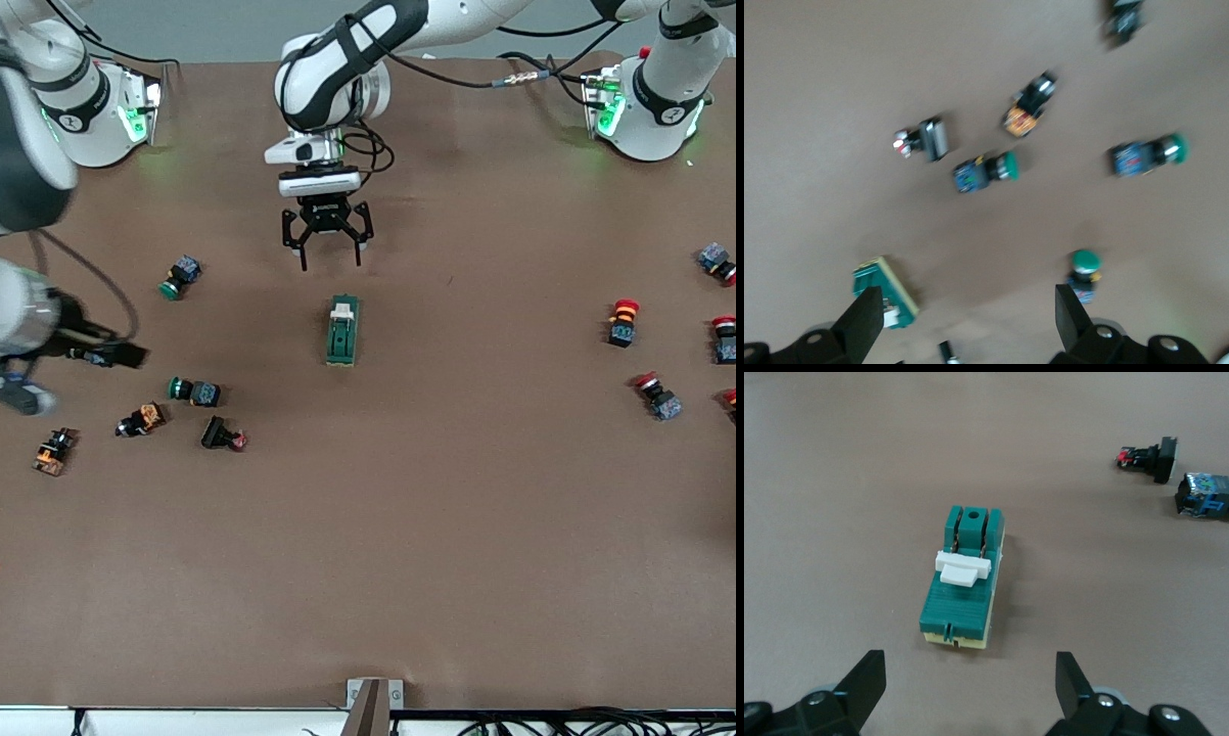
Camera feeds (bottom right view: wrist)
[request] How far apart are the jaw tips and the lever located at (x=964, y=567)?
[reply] It's 2.6 in.
